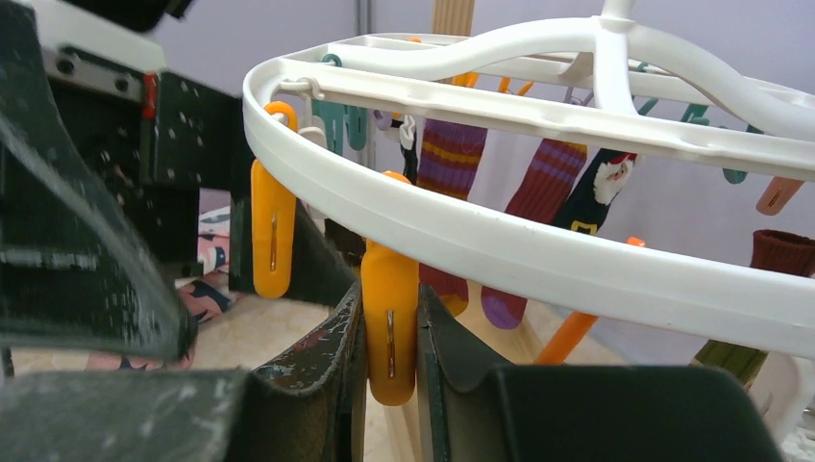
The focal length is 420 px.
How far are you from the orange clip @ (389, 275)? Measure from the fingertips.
approximately 4.3 cm
